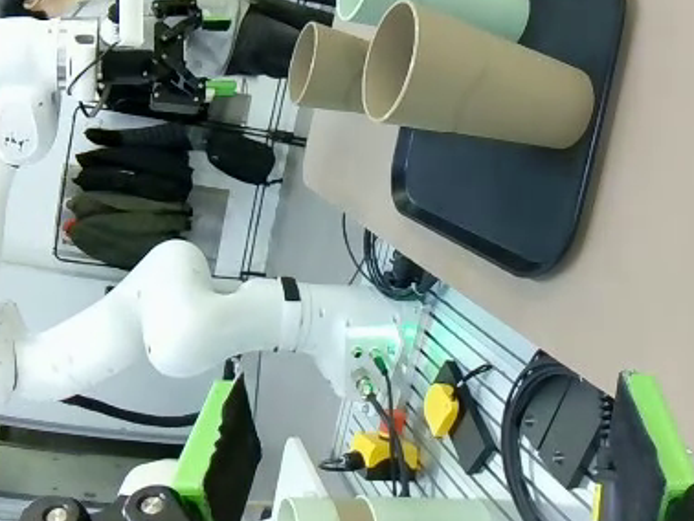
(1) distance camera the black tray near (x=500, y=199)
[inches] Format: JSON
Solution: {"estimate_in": 23.2}
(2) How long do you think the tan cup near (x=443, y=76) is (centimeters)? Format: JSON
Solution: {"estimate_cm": 17.3}
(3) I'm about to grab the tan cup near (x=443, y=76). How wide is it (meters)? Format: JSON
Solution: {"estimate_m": 0.070}
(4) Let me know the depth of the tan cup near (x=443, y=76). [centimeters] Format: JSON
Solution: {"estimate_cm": 42.2}
